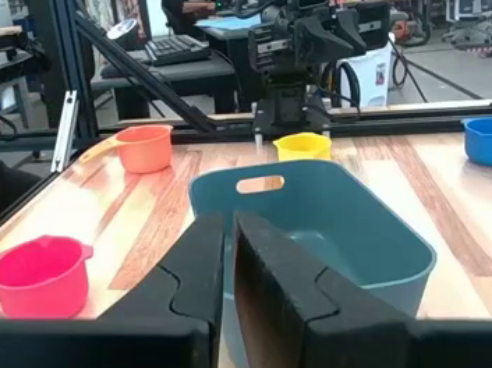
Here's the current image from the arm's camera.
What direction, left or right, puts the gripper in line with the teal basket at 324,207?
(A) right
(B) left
A
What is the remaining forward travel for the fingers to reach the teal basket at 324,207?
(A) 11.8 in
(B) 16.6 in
A
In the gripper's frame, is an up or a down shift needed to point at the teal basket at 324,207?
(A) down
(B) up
A
